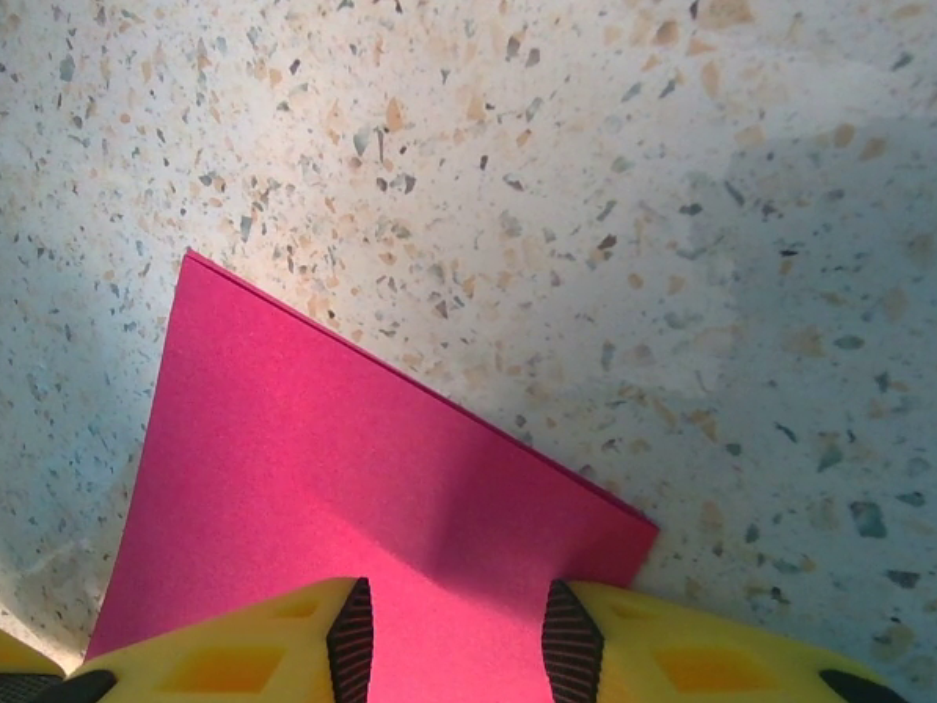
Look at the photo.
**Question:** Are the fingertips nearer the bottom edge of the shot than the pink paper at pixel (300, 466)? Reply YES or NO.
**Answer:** YES.

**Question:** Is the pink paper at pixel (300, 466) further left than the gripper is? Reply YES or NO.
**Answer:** YES.

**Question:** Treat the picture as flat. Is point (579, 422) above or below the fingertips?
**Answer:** In the picture, point (579, 422) is above the fingertips.

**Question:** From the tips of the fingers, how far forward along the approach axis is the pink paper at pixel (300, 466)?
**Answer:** Roughly 0.024 m ahead of the tips.

